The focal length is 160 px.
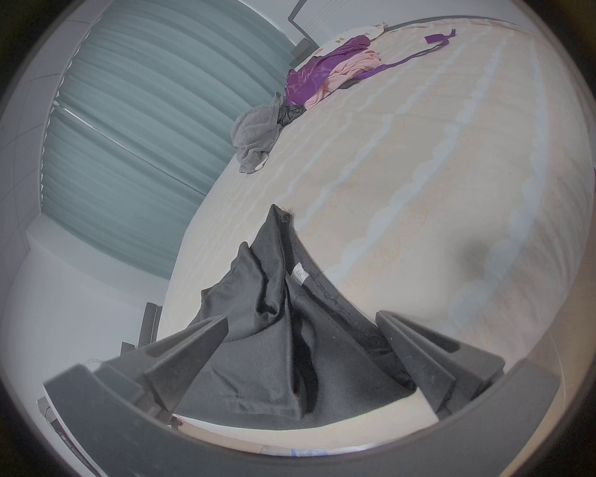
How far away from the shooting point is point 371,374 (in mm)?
67

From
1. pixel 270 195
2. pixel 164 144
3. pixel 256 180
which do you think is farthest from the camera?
pixel 164 144

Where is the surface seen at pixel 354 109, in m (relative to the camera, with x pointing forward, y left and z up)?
(0.207, -0.090, 0.207)

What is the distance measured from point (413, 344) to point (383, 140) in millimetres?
178

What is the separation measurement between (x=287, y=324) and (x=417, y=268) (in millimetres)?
99

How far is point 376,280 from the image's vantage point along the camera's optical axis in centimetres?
9.7

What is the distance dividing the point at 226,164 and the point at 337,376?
68.00 inches

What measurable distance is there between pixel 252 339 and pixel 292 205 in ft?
0.53

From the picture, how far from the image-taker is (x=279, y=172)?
0.938 feet

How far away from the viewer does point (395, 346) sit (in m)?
0.06

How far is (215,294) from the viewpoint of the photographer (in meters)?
0.22

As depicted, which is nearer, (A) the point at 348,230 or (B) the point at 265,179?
(A) the point at 348,230

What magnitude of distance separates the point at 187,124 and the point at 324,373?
177.5cm

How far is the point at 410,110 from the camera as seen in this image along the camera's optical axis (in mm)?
128

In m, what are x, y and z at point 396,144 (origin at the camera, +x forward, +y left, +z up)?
(0.127, -0.096, 0.092)

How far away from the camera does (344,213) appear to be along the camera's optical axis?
14.1 centimetres

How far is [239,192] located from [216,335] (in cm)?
41.0

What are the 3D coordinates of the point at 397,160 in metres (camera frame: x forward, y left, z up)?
(0.121, -0.089, 0.070)

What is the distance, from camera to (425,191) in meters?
0.09

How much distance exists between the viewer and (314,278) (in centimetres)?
13.3

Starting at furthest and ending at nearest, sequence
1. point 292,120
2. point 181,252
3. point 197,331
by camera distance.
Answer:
1. point 181,252
2. point 292,120
3. point 197,331

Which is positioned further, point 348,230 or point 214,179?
point 214,179

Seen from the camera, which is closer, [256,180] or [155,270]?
[256,180]
